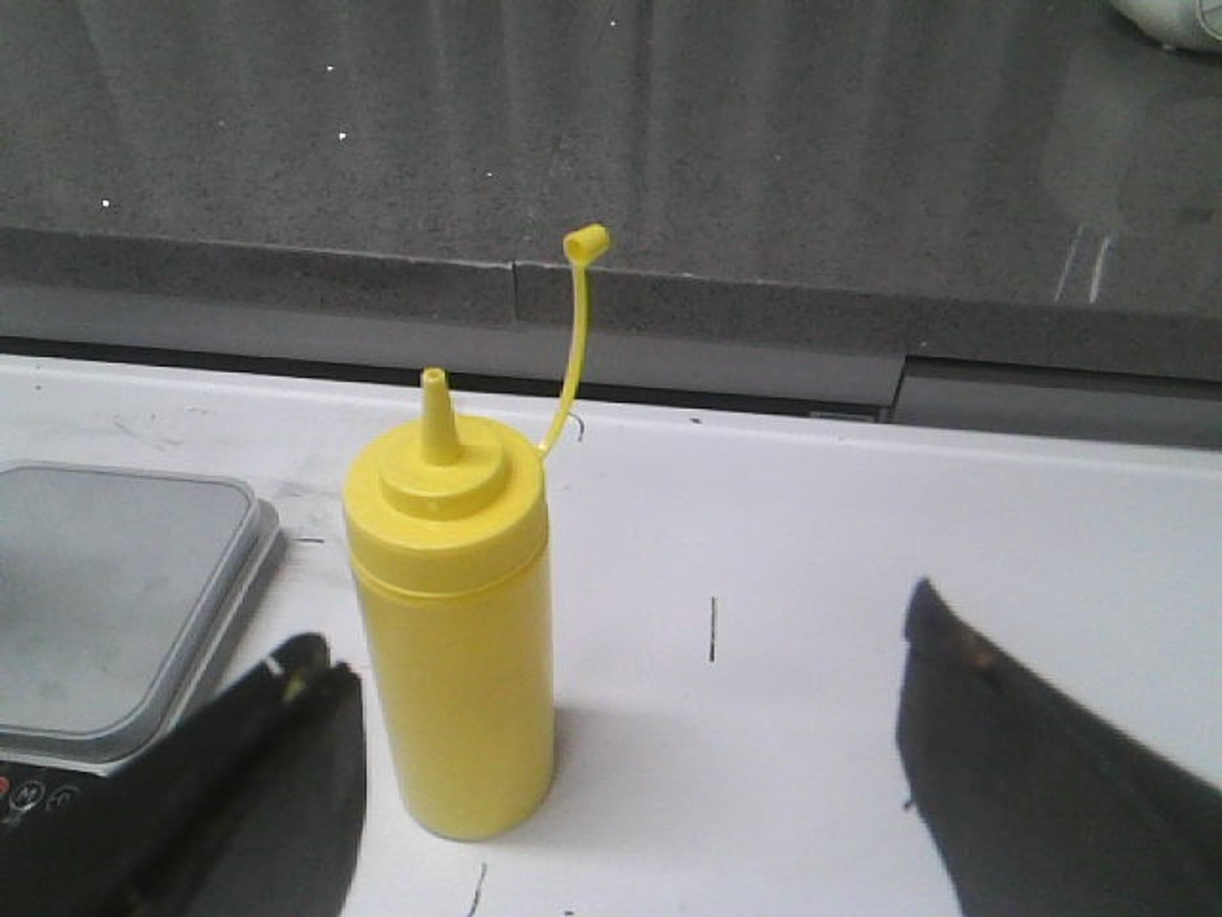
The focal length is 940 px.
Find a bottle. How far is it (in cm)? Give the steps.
Location: (447, 491)
Opposite edges: (345, 512), (549, 534)
Size in the image = sqrt((549 - 345)**2 + (534 - 512)**2) = 205 px
Actual size ~ 6.1 cm
Distance from the camera = focal length * actual size / size in the image = 940 * 6.1 / 205 = 28.0 cm
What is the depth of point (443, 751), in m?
0.32
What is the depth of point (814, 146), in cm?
63.9
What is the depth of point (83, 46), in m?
0.76
